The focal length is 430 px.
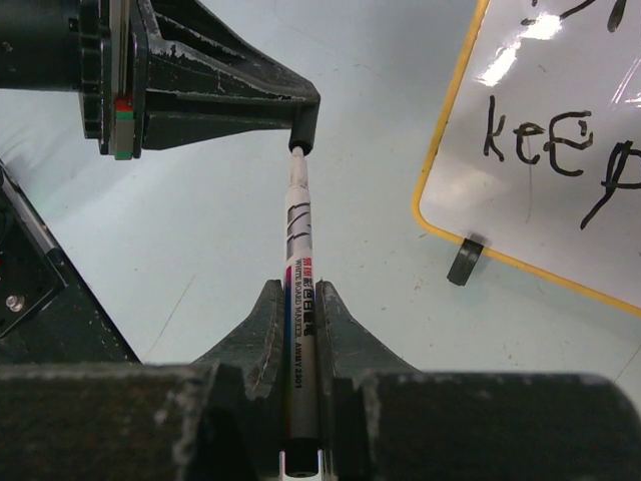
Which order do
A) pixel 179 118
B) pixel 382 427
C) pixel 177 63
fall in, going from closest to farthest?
pixel 382 427 → pixel 177 63 → pixel 179 118

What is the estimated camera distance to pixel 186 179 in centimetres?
37.8

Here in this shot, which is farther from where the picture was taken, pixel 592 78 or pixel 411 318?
pixel 411 318

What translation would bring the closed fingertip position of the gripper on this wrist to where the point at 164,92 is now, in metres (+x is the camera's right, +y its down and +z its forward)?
(-0.057, -0.078, 0.023)

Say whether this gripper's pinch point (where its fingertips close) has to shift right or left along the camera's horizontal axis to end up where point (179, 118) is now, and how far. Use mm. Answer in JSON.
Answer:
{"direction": "left", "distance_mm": 55}

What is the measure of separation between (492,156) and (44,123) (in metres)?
0.430

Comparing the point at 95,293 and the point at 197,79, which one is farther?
the point at 95,293

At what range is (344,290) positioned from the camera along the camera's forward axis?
1.047 feet

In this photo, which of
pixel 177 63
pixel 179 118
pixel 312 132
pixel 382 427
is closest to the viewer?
pixel 382 427

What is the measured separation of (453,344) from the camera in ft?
0.962

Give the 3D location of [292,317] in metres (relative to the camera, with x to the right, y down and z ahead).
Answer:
(-0.007, 0.019, 0.108)

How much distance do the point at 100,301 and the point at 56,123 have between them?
20.9 centimetres

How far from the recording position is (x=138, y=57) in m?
0.155

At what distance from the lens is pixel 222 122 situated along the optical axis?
0.195 metres

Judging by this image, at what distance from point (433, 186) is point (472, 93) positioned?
0.062 meters

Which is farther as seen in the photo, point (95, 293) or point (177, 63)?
point (95, 293)

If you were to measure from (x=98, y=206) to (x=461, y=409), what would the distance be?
41.1 centimetres

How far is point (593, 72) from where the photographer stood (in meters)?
0.225

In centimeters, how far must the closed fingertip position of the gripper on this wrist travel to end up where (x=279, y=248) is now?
19.3

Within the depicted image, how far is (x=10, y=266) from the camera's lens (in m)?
0.362

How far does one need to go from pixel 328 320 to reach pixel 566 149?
20.9cm

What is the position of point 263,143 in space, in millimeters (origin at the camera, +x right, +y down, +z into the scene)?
(-50, -85, 379)

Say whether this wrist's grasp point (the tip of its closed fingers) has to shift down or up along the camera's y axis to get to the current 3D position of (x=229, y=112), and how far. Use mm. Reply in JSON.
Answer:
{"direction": "up", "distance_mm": 76}

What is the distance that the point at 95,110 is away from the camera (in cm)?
18.1

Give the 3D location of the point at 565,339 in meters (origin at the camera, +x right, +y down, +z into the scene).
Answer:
(0.159, 0.064, 0.284)

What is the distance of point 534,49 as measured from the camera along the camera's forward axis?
232 millimetres

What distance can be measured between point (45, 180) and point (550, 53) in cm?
42.6
